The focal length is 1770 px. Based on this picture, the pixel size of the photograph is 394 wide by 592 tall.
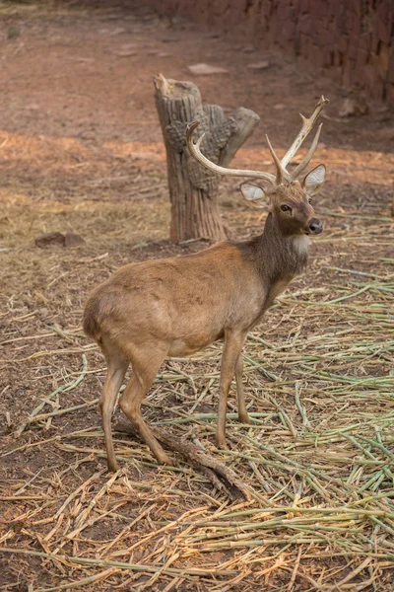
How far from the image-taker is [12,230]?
677 inches

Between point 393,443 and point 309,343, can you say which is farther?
point 309,343

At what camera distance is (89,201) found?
19.1m

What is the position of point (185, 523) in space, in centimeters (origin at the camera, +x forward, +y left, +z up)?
(828, 5, -106)

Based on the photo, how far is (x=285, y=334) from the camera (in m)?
12.6

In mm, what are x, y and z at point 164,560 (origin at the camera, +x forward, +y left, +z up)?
(7762, 141, -1162)

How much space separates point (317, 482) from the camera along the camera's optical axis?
888 cm

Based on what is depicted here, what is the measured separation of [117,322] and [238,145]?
6446 millimetres

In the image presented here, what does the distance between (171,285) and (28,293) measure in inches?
193

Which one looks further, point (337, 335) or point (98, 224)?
point (98, 224)

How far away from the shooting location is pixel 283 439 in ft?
32.2

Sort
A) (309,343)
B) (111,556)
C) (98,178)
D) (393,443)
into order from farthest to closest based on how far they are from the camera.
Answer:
(98,178) → (309,343) → (393,443) → (111,556)

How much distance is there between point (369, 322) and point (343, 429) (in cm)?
291

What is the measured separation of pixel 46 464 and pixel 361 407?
2067 millimetres

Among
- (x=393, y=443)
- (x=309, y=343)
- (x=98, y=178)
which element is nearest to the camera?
(x=393, y=443)

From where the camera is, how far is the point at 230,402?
11.0 m

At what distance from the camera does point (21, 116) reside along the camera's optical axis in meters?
24.7

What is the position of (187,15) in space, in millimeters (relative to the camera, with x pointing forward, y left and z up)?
(33594, 178, 5329)

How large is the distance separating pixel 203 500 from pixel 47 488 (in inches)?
31.6

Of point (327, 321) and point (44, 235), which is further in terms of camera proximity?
point (44, 235)

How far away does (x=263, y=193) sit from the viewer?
32.5 feet

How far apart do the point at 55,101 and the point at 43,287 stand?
12052 millimetres

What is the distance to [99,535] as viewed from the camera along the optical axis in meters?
8.21
